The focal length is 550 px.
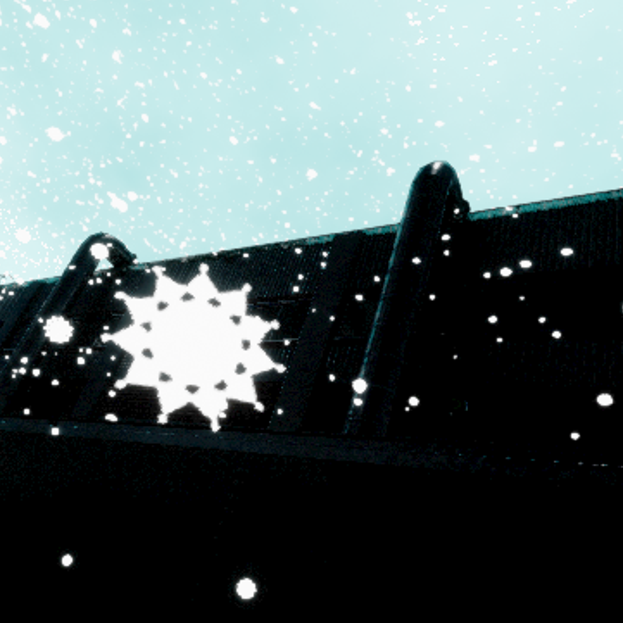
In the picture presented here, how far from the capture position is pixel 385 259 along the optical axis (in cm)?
1713

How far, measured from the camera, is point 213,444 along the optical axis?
15.3 ft

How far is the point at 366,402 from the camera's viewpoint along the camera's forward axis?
11570 mm

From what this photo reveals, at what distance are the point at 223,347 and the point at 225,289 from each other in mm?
18890

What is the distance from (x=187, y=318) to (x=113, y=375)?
1922 centimetres

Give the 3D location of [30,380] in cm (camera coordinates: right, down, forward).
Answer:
(-1128, 273, 2044)

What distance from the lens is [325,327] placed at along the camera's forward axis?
15.9 meters

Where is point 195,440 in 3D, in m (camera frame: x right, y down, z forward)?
(-1.05, 1.17, 4.76)

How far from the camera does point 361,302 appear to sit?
650 inches

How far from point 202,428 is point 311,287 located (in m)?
12.8

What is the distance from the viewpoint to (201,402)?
2.00 feet

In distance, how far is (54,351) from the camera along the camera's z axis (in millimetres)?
21129

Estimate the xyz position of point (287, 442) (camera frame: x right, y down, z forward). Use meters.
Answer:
(-0.21, 1.06, 4.35)

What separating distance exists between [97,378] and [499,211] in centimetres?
1355

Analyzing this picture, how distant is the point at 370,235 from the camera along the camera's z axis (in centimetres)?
1811

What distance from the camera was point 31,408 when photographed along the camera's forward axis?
1921 cm

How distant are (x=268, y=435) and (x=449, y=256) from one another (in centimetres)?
1259
